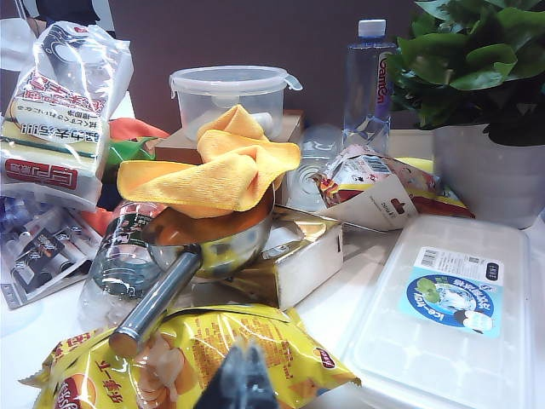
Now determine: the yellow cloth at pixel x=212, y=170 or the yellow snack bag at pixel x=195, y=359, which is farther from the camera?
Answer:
yellow cloth
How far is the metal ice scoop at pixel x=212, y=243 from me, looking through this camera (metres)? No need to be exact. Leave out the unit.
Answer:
0.30
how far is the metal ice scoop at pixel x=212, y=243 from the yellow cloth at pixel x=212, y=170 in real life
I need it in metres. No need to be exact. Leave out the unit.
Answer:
0.10
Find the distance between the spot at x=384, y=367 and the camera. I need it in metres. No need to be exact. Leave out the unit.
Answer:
0.25
